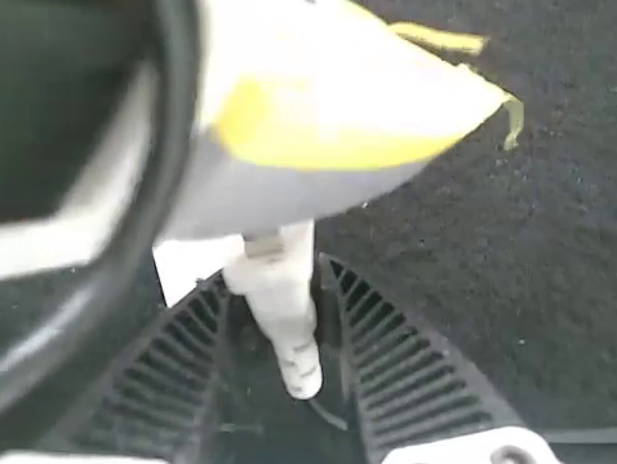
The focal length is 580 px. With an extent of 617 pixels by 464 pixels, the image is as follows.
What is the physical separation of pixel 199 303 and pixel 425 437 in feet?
0.162

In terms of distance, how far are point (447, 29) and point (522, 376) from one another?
0.114 meters

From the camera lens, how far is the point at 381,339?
104mm

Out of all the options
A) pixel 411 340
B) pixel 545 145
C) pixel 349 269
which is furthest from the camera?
pixel 545 145

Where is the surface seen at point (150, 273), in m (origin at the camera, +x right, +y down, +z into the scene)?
(-0.044, 0.011, 0.166)

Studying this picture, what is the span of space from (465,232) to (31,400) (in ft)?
0.417

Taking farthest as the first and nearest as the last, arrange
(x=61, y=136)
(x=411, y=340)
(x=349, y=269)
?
(x=349, y=269) → (x=411, y=340) → (x=61, y=136)

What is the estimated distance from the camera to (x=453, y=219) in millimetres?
178

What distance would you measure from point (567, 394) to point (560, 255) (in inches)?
1.60

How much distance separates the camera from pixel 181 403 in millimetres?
90

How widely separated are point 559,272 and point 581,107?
0.058m

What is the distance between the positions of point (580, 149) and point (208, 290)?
136 millimetres

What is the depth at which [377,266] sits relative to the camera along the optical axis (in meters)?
0.171

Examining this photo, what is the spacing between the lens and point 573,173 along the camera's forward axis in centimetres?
18.6

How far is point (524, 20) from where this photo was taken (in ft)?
0.653

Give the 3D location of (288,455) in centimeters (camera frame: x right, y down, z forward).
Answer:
(-0.5, 5.8, 15.6)

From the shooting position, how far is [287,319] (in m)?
0.118

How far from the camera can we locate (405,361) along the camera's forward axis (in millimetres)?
98

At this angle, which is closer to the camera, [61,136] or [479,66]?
[61,136]

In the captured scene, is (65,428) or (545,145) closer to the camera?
(65,428)

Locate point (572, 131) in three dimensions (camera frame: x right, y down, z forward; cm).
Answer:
(8.7, -3.3, 19.0)

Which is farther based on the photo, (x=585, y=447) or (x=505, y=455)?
(x=585, y=447)

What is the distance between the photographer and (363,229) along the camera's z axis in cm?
17.4
